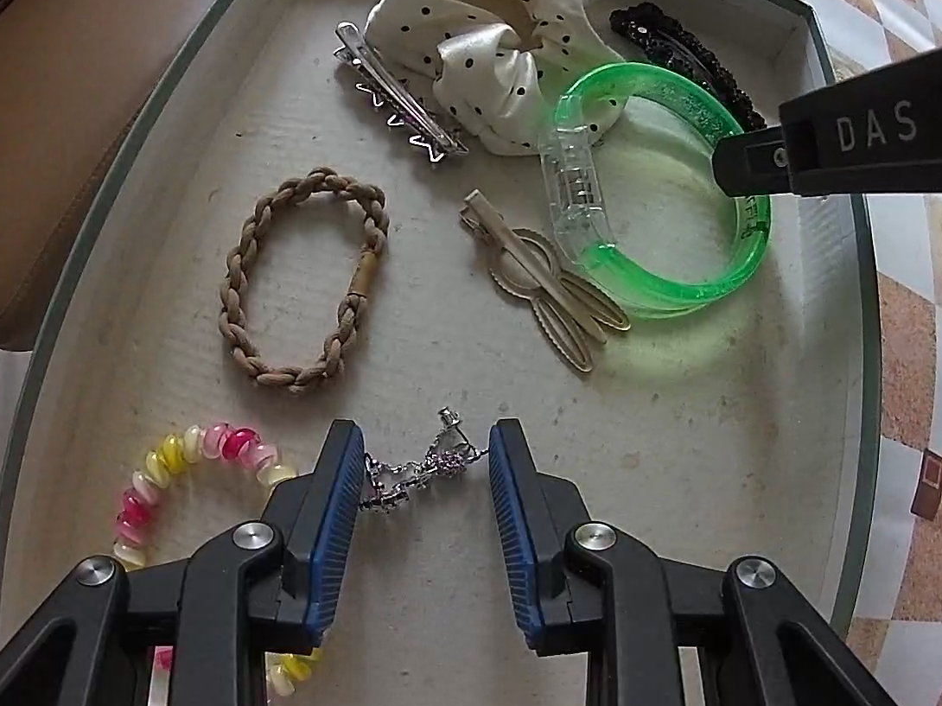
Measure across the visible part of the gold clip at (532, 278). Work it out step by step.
True size ≈ 5.3 cm
Edge pixels: (460, 213), (604, 343)
Size in pixels = √((604 − 460)² + (343 − 213)²) = 194 px
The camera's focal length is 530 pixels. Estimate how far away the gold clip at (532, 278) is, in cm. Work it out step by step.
Distance from the camera = focal length × true size ÷ size in pixels = 530 × 5.3 ÷ 194 = 14.5 cm
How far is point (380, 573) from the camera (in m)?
0.12
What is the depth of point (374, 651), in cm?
11.3
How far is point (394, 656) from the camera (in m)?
0.11
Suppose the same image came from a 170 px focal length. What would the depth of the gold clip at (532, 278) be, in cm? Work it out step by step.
Distance from the camera = focal length × true size ÷ size in pixels = 170 × 5.3 ÷ 194 = 4.6 cm
